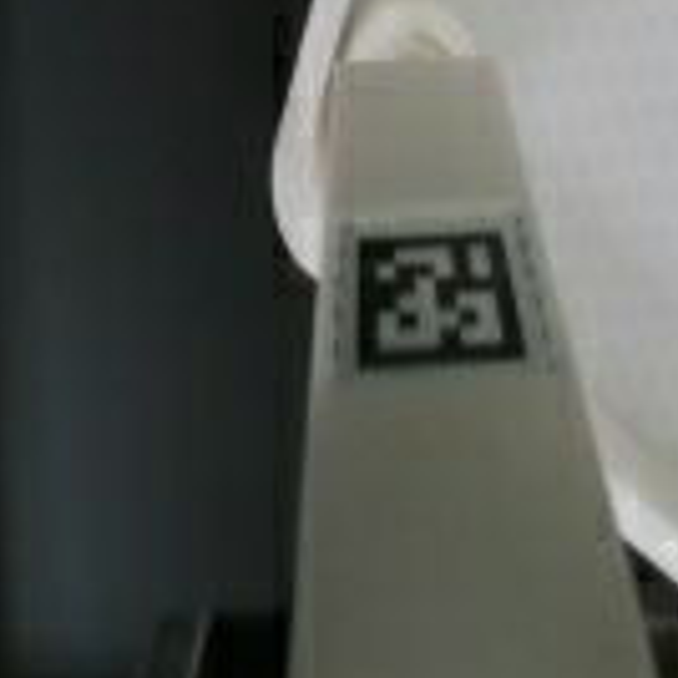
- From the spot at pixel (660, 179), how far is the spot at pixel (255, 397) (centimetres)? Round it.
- Just about 11 centimetres.
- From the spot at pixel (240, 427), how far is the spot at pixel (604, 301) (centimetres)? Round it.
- Just about 10 centimetres.
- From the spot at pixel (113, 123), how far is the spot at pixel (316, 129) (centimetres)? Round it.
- Just about 6 centimetres.
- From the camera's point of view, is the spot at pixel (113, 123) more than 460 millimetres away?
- no
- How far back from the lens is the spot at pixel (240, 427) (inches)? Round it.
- About 9 inches.
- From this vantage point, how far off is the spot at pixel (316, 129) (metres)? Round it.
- I'd estimate 0.17 metres.
